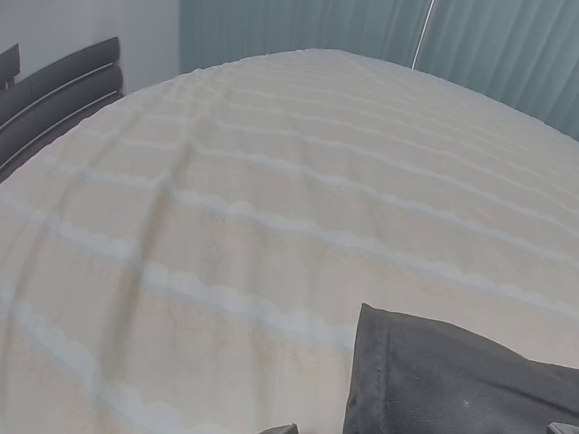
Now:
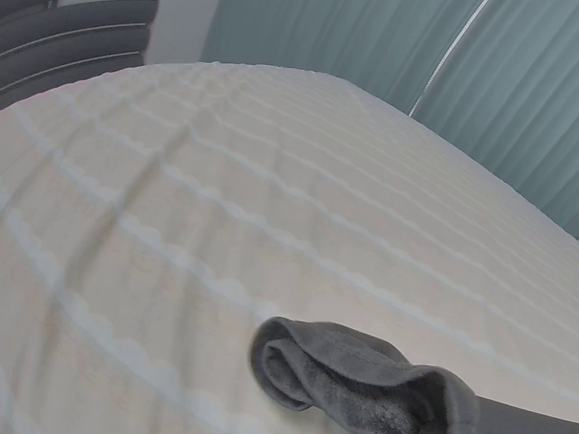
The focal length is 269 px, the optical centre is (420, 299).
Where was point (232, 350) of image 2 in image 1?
[334, 401]
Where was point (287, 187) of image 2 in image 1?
[324, 177]
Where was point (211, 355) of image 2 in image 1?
[311, 416]
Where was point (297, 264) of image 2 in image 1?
[371, 269]
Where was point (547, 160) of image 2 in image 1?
[569, 85]
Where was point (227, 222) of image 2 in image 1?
[272, 239]
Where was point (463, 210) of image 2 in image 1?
[510, 158]
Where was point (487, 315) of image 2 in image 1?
[577, 276]
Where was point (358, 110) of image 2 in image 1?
[363, 76]
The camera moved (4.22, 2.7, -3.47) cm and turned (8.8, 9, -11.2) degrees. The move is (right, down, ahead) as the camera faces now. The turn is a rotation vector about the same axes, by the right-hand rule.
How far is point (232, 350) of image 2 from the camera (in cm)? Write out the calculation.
Same point in image 1: (334, 401)
Lens distortion: too large to triangulate
Estimated depth ≈ 14.4 cm
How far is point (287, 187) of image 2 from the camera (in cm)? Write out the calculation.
Same point in image 1: (324, 177)
Lens distortion: too large to triangulate
Estimated depth ≈ 26.8 cm
